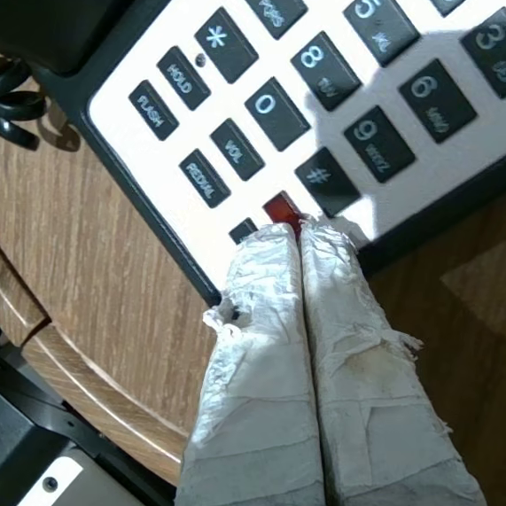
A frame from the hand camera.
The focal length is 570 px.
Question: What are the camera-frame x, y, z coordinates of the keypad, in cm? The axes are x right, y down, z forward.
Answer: (1.8, -4.6, 12.7)

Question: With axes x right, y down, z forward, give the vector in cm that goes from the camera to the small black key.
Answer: (5.0, -4.6, 11.2)

